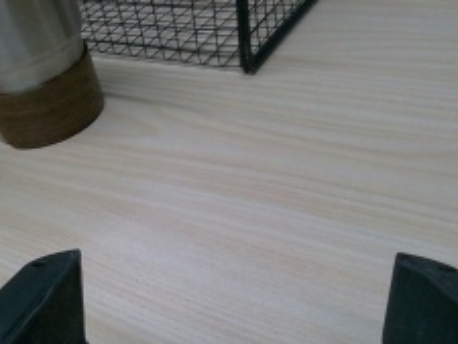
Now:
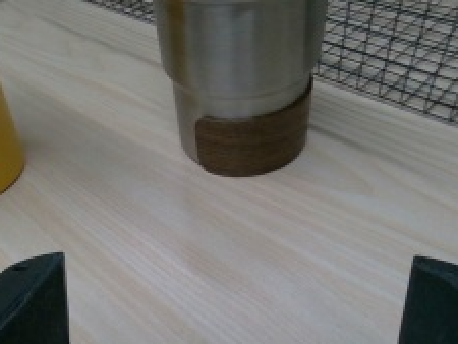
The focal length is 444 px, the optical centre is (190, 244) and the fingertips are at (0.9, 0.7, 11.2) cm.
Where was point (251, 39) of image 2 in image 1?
[6, 8]
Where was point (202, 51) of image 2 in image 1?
out of view
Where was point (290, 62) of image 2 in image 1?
[50, 24]
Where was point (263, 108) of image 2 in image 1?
[44, 76]
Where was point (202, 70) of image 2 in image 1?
out of view
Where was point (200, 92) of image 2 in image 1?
out of view
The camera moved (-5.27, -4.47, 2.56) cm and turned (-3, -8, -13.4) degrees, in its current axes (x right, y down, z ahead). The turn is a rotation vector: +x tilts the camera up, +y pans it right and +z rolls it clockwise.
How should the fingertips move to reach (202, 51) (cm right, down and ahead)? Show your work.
Same point in image 1: out of view, so can't triangulate
Depth by eye ≈ 17.2 cm
Right of the camera = (x − centre x) × depth ÷ focal length = (202 − 190) × 17.2 ÷ 444 = 0.5 cm
Down from the camera = (y − centre y) × depth ÷ focal length = (51 − 244) × 17.2 ÷ 444 = -7.5 cm
From the fingertips = (right, down, depth) − fingertips = (0.5, -7.5, 17.2) − (0.9, 0.7, 11.2) = (-0.4, -8.2, 6.0) cm
Between the fingers? no
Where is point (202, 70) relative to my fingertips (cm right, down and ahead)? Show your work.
Same point in image 1: out of view, so can't triangulate
Depth by eye ≈ 17.8 cm
Right of the camera = (x − centre x) × depth ÷ focal length = (202 − 190) × 17.8 ÷ 444 = 0.5 cm
Down from the camera = (y − centre y) × depth ÷ focal length = (70 − 244) × 17.8 ÷ 444 = -7.0 cm
From the fingertips = (right, down, depth) − fingertips = (0.5, -7.0, 17.8) − (0.9, 0.7, 11.2) = (-0.4, -7.7, 6.6) cm
Between the fingers? no
